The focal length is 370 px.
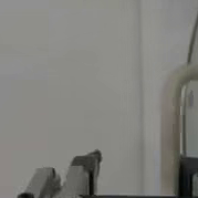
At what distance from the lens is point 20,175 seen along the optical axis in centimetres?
54.1

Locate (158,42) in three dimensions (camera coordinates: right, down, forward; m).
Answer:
(0.075, -0.070, 0.446)

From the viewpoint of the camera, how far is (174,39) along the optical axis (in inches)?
15.42

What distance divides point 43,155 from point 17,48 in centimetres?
16.0

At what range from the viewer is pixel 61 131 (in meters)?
0.543

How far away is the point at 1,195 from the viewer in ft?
1.775

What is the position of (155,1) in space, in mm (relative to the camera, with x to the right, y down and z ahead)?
(72, -124, 452)

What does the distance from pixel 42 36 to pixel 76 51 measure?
0.176 ft

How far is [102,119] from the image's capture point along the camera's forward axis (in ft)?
1.794

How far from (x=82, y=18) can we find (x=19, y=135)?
0.634 feet

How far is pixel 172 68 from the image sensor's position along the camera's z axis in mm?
401

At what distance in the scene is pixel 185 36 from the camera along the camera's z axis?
36.2 cm

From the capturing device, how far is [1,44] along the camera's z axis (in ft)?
1.731

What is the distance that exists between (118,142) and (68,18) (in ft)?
0.651

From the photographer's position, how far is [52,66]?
1.757 ft

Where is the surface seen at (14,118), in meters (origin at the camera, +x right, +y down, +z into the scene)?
(-0.120, 0.028, 0.536)

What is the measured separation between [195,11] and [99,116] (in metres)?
0.255
